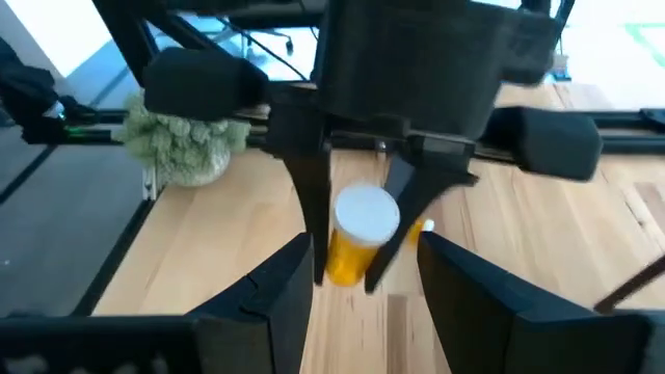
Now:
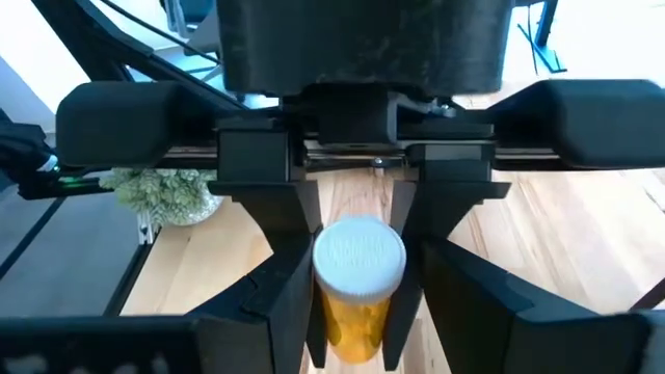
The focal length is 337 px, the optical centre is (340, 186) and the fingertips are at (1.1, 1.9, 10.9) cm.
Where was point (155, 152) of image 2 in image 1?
[227, 112]
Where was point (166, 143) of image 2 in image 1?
[235, 107]
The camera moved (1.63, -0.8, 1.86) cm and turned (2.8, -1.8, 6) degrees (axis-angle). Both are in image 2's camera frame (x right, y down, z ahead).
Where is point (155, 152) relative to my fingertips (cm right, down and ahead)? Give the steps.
Match in image 1: (227, 112)
Lens distortion: small
With the camera's turn undone = (227, 112) rotated by (-2.8, 1.8, -6) degrees = (233, 141)
Disparity in x = 233 - 155 = 78 px
Pixels from centre = 233 - 340 = -107 px
Depth = (focal length · move right - pixels from centre · move ahead) / disparity = (337 · 1.63 - (-107) · 1.86) / 78 = (549.31 - (-199.02)) / 78 = 748.33 / 78 = 9.6 cm
Right of the camera = (x - centre x) · depth / focal length = (155 - 340) · 9.6 / 337 = -5.3 cm
Down from the camera = (y - centre y) · depth / focal length = (152 - 186) · 9.6 / 337 = -1.0 cm
Offset = (right, down, depth) - fingertips = (-5.3, -1.0, 9.6) - (1.1, 1.9, 10.9) = (-6.4, -2.9, -1.3) cm
Would the fingertips close on that exact spot? no
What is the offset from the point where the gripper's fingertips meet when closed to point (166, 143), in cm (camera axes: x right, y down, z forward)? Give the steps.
Match in image 1: (235, 107)
Lens distortion: small
With the camera's turn undone = (235, 107) rotated by (-2.8, 1.8, -6) degrees = (241, 135)
Disparity in x = 241 - 166 = 75 px
Pixels from centre = 241 - 340 = -99 px
Depth = (focal length · move right - pixels from centre · move ahead) / disparity = (337 · 1.63 - (-99) · 1.86) / 75 = (549.31 - (-184.14)) / 75 = 733.45 / 75 = 9.8 cm
Right of the camera = (x - centre x) · depth / focal length = (166 - 340) · 9.8 / 337 = -5.1 cm
Down from the camera = (y - centre y) · depth / focal length = (143 - 186) · 9.8 / 337 = -1.3 cm
Offset = (right, down, depth) - fingertips = (-5.1, -1.3, 9.8) - (1.1, 1.9, 10.9) = (-6.2, -3.2, -1.1) cm
Would the fingertips close on that exact spot? no
